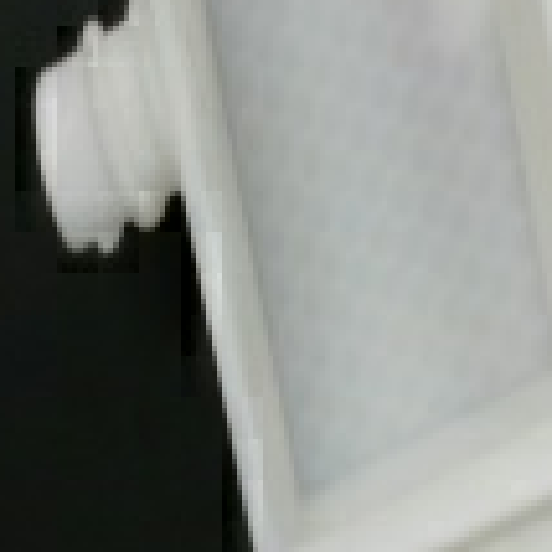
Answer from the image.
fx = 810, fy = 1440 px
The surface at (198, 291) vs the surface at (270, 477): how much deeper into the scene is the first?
1.5 inches
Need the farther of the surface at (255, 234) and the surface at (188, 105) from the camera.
the surface at (255, 234)
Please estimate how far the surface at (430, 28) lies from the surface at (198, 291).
2.4 inches
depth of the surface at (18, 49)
7.2 inches
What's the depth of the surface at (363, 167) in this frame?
7.0 inches
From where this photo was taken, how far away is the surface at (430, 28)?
6.9 inches
